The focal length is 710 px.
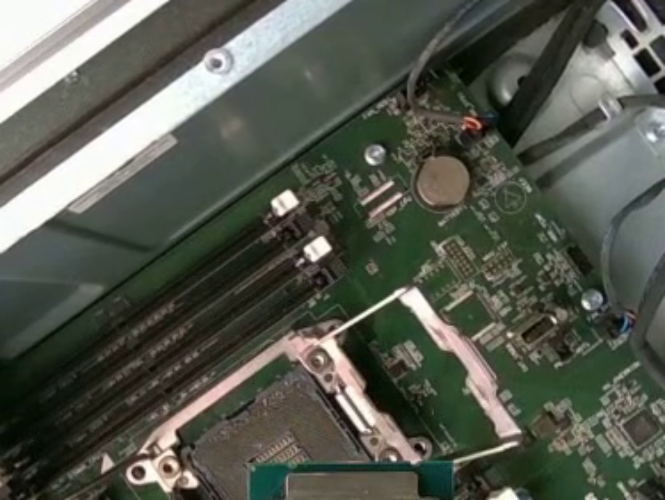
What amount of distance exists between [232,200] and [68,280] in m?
0.07

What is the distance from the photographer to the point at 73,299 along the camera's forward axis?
258 millimetres

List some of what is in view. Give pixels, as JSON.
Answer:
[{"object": "cpu cover", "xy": [472, 363]}]

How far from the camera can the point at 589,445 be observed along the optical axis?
271 mm

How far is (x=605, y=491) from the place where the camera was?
0.27 m

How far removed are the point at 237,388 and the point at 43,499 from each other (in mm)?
88

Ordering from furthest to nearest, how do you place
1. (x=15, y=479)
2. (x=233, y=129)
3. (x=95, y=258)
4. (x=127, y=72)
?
(x=15, y=479) → (x=95, y=258) → (x=233, y=129) → (x=127, y=72)

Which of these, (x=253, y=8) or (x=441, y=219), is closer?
(x=253, y=8)

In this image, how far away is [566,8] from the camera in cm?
29.5

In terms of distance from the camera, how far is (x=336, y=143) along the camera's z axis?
0.28 metres

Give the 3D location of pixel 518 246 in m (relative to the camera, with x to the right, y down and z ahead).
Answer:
(0.072, -0.001, 0.275)

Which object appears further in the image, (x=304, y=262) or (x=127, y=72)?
(x=304, y=262)

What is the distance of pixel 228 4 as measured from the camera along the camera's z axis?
126 mm

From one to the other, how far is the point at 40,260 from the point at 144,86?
0.256ft

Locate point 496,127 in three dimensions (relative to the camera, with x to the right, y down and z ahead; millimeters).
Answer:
(66, -49, 289)

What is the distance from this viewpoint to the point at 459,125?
10.86 inches

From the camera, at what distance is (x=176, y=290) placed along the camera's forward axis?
0.27 m

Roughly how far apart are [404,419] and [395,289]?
0.165ft
